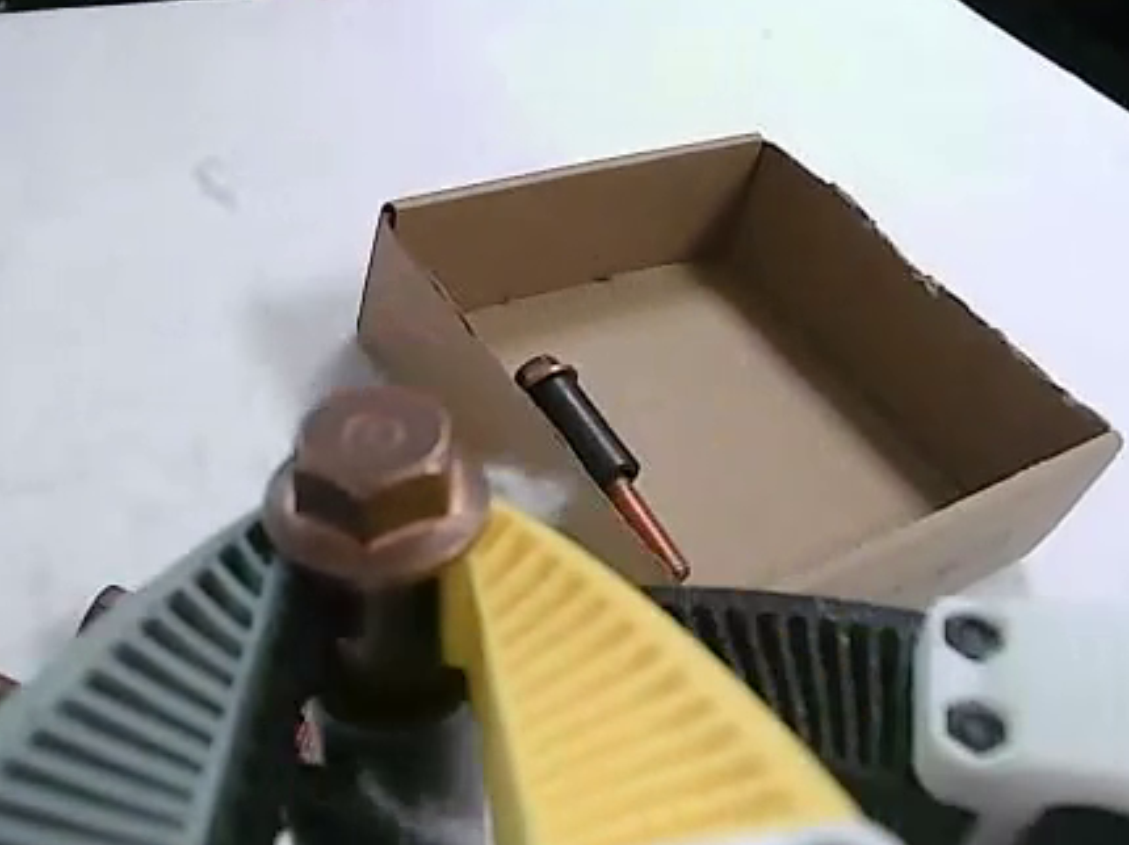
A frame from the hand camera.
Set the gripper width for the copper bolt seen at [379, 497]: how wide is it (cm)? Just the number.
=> 1.9
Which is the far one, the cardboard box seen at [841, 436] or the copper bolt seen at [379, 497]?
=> cardboard box
